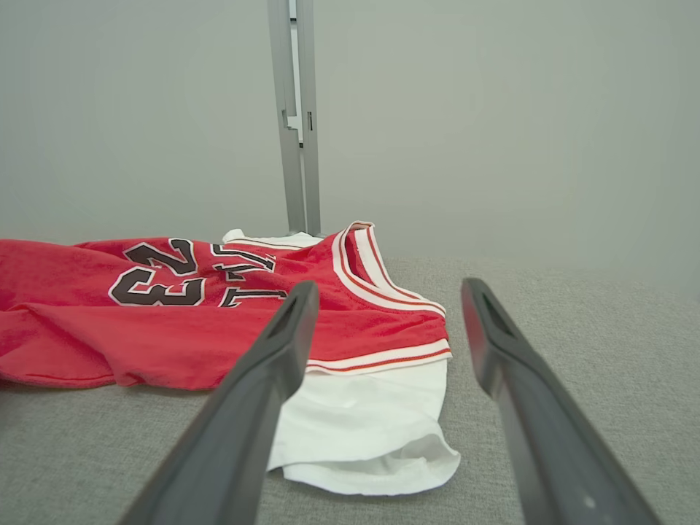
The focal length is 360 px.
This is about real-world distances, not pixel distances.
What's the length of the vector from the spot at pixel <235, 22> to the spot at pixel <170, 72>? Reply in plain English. 169 millimetres
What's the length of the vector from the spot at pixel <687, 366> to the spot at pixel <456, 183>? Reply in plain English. 533 millimetres
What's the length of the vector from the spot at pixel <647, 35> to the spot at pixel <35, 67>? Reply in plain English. 1185 millimetres
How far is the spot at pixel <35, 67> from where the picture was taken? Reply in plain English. Roughly 747 millimetres from the viewpoint.
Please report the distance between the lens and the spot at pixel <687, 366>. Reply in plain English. Depth: 282 millimetres.
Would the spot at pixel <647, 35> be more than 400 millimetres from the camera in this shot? Yes.
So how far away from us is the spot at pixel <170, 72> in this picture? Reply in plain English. Depth: 723 millimetres.
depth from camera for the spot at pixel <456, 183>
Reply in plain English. I'd estimate 744 millimetres.
